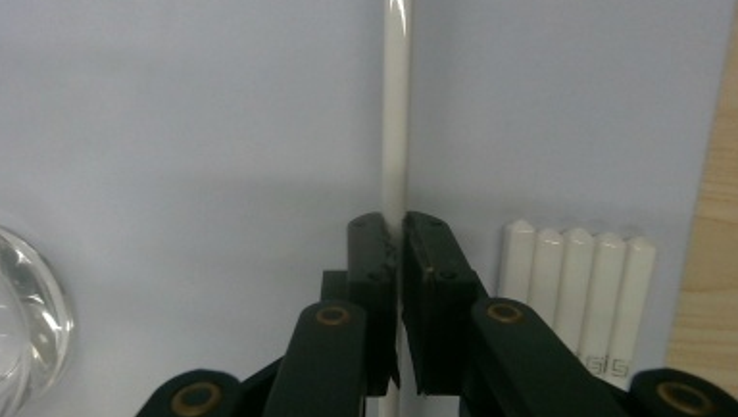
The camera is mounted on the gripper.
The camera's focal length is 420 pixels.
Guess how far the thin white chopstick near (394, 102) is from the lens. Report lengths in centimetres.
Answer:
Depth: 11.3 centimetres.
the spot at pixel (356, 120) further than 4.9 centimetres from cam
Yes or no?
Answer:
yes
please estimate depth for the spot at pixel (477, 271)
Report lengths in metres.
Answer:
0.120 metres, roughly.
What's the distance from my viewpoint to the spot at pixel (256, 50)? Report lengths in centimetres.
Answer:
11.9 centimetres or so.
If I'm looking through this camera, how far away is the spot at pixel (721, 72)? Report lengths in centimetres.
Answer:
Depth: 11.3 centimetres.
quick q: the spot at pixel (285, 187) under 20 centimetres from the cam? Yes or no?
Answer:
yes
